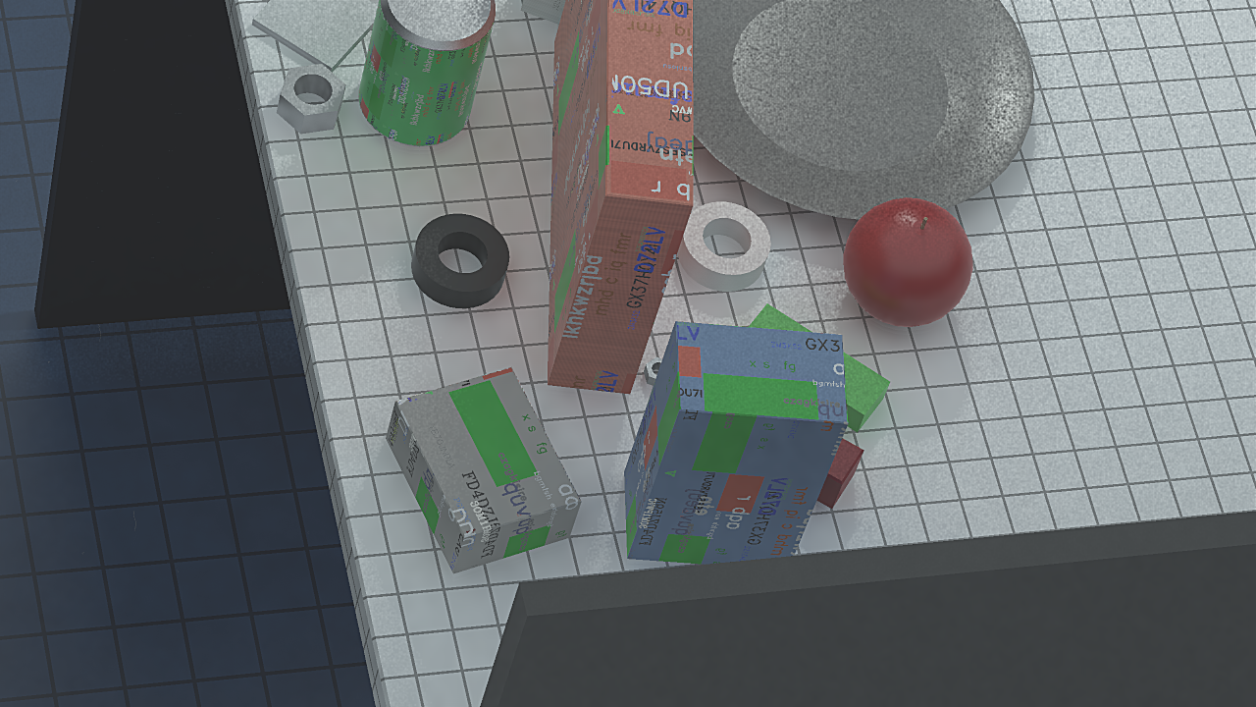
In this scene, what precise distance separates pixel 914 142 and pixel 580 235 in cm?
32.8

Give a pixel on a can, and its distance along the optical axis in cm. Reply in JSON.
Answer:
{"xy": [424, 68], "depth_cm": 282.9}

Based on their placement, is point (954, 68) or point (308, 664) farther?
point (308, 664)

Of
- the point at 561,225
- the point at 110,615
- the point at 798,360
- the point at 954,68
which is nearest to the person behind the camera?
the point at 798,360

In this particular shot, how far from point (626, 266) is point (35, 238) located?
1303 millimetres

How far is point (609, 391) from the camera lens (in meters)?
2.820

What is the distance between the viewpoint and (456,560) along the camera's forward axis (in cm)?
271.2

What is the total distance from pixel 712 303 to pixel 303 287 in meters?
0.264

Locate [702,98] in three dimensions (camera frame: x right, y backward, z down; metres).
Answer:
(0.049, -2.948, -0.167)

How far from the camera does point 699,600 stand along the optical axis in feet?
7.563

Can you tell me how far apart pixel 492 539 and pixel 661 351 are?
0.678ft

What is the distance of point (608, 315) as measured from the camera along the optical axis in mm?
2751

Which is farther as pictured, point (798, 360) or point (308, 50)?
point (308, 50)

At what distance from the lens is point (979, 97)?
299.8 centimetres

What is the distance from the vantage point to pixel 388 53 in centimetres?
283.6

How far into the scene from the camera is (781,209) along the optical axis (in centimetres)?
292.7

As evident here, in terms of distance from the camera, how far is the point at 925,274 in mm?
2835

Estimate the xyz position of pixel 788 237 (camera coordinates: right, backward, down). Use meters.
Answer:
(0.104, -2.916, -0.076)
